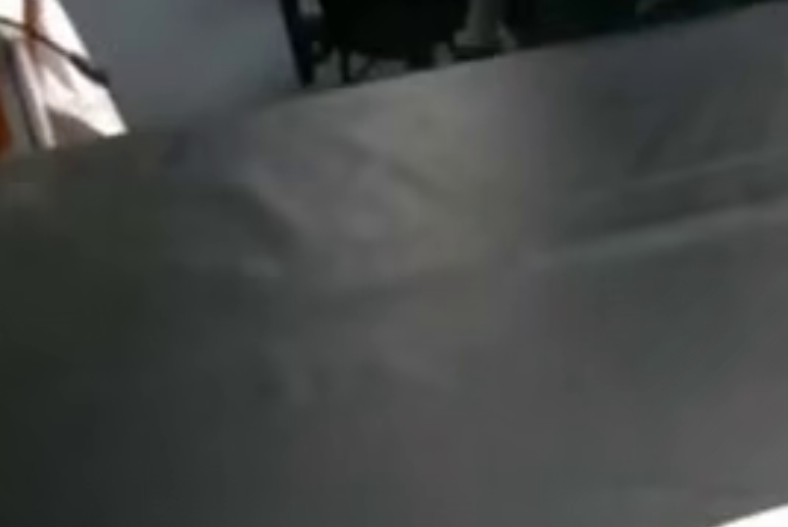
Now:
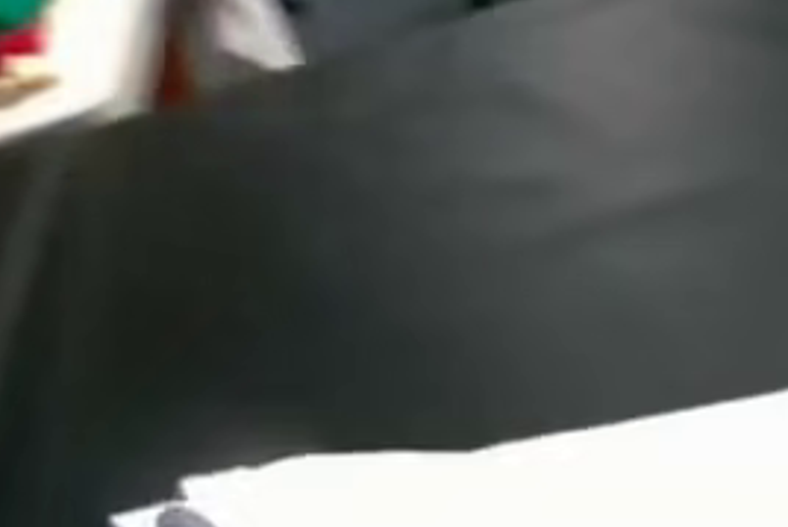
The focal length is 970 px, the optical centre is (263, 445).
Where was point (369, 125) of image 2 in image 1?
[95, 241]
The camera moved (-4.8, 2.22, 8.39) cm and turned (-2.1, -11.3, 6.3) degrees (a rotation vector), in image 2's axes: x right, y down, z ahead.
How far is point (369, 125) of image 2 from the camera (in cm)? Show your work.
Match in image 1: (95, 241)
Lens distortion: small
With the camera's turn undone = (95, 241) rotated by (2.1, 11.3, -6.3) degrees = (264, 216)
Parallax in x = 264 - 369 = -105 px
Pixels from centre = 264 - 263 = 1 px
Depth = (focal length · move right - pixels from centre · move ahead) / parallax = (970 · (-4.8) - 1 · 8.39) / (-105) = (-4656 - 8.39) / (-105) = -4664.39 / (-105) = 44.4 cm
